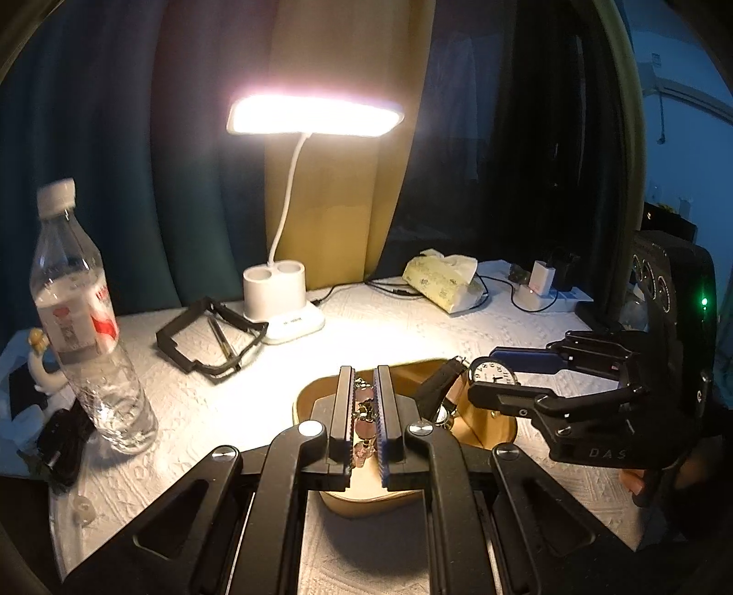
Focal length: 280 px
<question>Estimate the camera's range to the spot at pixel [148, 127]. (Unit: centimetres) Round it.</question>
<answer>23 cm</answer>
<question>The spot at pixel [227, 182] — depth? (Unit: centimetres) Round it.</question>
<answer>35 cm</answer>
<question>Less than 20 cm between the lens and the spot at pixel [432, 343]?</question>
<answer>no</answer>
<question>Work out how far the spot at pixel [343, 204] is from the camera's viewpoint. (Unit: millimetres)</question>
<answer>419 mm</answer>
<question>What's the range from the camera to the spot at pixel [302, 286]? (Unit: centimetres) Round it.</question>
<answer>39 cm</answer>
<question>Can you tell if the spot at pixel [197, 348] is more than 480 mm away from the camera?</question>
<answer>no</answer>
